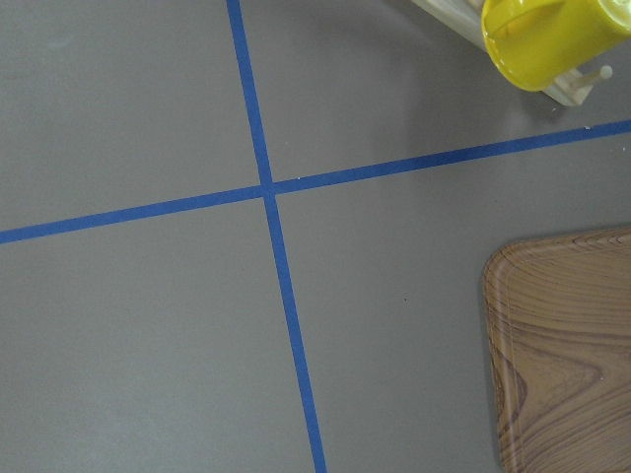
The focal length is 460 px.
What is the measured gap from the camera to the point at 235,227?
0.378 meters

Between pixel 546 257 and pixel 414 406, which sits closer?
pixel 546 257

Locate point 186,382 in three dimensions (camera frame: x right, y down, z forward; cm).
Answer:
(-11.0, 12.4, 39.1)

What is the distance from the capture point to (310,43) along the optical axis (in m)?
0.363

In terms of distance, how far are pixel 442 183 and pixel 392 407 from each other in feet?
0.639

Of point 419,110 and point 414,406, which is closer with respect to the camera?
point 419,110

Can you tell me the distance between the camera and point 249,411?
15.52 inches

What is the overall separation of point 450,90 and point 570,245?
0.518 ft

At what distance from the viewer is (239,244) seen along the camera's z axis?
0.380 meters

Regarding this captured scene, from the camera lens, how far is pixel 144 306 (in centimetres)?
38.5

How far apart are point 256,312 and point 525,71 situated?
26.8cm

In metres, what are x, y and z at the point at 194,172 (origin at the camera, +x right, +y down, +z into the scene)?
(-0.099, -0.053, 0.374)

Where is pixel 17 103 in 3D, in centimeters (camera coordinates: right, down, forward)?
(-24.1, -10.9, 36.8)

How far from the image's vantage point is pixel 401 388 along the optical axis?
0.392 metres

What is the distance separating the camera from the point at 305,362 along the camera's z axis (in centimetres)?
39.0

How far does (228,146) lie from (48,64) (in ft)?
0.514

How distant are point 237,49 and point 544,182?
27.1cm

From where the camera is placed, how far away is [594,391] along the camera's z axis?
14.86 inches

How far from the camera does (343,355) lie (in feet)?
1.276

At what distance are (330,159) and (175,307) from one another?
0.590 ft
